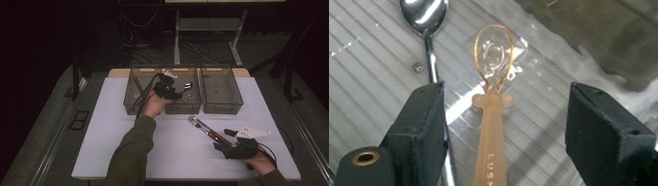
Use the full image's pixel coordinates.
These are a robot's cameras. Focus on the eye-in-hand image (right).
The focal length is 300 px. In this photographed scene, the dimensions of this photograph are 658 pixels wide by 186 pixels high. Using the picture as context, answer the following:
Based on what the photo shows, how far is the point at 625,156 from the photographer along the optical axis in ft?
0.239

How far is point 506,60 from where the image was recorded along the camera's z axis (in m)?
0.221

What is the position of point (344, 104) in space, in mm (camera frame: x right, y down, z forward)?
(-96, 8, 190)

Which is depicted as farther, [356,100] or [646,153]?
[356,100]

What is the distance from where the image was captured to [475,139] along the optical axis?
19.1cm

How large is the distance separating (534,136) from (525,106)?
0.072 feet

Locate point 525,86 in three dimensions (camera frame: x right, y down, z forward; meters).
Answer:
(0.022, -0.004, 0.213)

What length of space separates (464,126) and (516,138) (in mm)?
35

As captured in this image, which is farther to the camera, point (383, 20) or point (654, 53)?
point (383, 20)

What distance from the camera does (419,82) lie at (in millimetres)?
204

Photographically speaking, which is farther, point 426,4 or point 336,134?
point 426,4

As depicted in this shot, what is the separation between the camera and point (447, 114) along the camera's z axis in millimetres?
196

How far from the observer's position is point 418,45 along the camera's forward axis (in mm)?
218

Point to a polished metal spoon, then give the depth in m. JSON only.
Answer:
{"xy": [429, 39], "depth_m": 0.216}

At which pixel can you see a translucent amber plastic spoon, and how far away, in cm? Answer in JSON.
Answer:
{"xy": [493, 129], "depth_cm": 18.5}

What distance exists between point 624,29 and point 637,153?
0.131 m

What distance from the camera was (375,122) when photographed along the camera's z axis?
0.614 ft

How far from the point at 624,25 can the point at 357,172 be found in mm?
169

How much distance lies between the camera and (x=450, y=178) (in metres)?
0.176
